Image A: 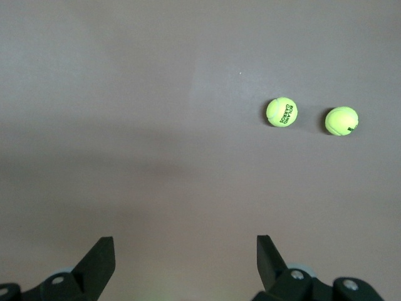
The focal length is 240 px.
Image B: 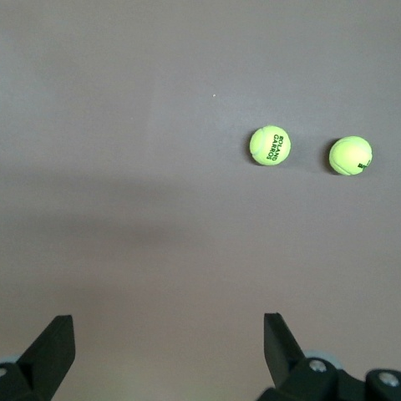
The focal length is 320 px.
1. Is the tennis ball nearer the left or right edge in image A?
Right.
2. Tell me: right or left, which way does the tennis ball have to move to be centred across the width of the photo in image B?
Left.
